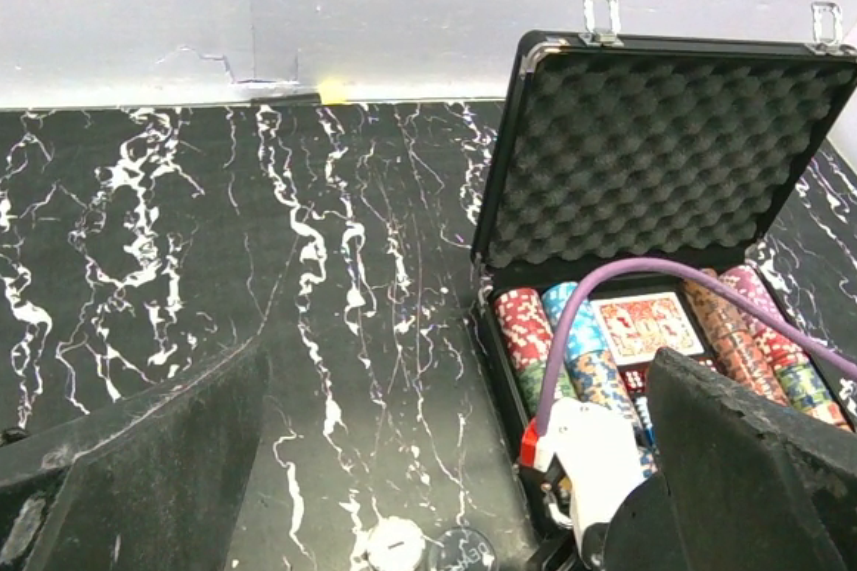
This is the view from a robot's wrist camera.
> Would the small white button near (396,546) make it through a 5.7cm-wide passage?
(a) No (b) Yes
(b) Yes
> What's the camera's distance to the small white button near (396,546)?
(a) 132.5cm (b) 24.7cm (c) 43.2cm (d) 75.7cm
(c) 43.2cm
